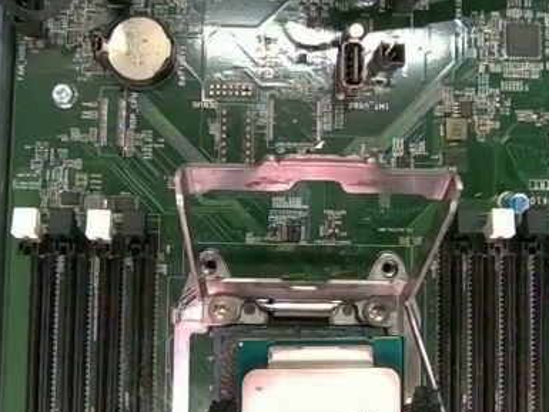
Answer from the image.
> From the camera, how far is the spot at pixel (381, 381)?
0.150 meters
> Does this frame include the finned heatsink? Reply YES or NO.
NO
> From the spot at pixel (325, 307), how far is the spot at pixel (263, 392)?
0.033 meters
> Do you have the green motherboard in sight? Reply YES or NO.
YES
